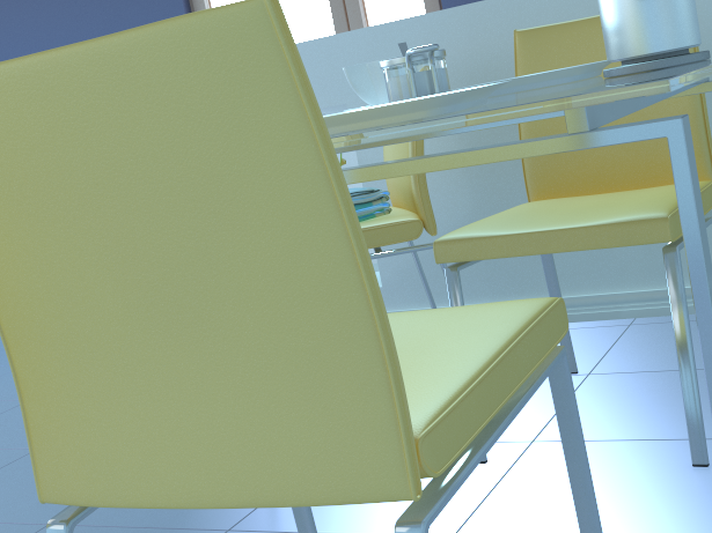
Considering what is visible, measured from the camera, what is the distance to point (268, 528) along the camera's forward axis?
1.62 m

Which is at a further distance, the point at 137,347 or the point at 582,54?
the point at 582,54

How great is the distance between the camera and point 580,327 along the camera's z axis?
242 cm

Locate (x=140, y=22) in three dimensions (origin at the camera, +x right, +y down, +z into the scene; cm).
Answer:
(-118, -134, 561)

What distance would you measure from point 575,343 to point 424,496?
61.4 inches

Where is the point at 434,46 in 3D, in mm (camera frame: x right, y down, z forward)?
(97, -271, 1250)

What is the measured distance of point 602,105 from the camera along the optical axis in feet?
3.19

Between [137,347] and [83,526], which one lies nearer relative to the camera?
[137,347]

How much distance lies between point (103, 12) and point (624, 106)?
16.8 ft

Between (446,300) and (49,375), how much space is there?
1.84 metres

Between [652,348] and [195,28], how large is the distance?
167cm

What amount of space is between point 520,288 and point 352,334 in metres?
1.85

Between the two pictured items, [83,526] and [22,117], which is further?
[83,526]

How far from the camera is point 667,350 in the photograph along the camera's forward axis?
2100mm

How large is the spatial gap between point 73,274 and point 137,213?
0.09 meters

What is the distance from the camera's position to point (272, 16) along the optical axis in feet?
2.14

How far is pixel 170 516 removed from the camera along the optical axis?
176cm

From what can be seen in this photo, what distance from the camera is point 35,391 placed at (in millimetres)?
880

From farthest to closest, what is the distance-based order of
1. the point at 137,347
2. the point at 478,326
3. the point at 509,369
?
the point at 478,326 > the point at 509,369 > the point at 137,347

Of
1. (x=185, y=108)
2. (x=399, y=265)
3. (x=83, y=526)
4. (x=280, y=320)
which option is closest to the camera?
(x=185, y=108)

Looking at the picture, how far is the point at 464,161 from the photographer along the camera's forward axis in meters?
0.99

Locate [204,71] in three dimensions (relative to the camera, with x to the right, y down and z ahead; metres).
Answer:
(-0.10, -0.13, 0.68)

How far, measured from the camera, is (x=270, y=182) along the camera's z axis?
2.31 ft
